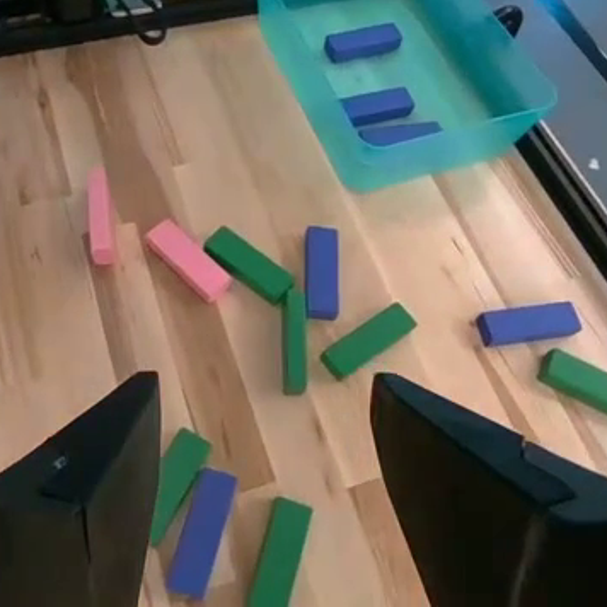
**Question:** Let me know the depth of the green block located at (570, 375). Tell me briefly.
**Answer:** It's roughly 405 millimeters from the lens.

**Question:** Does the end effector have to travel left to line up with the blue block located at (524, 324)?
**Answer:** no

**Question:** What's the distance to the blue block located at (524, 324) from the camera position? Tell me briefly.
**Answer:** The blue block located at (524, 324) sits about 422 millimeters away.

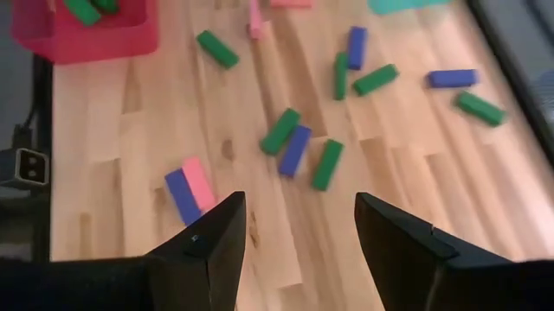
**Question:** Let me know the depth of the green block located at (214, 47). Tell me briefly.
**Answer:** It's roughly 459 millimeters from the lens.

**Question:** Does the end effector have to travel left to line up with the green block located at (214, 47)?
**Answer:** yes

**Question:** What's the distance to the blue block located at (303, 132) from the camera position? Tell me briefly.
**Answer:** The blue block located at (303, 132) sits about 415 millimeters away.

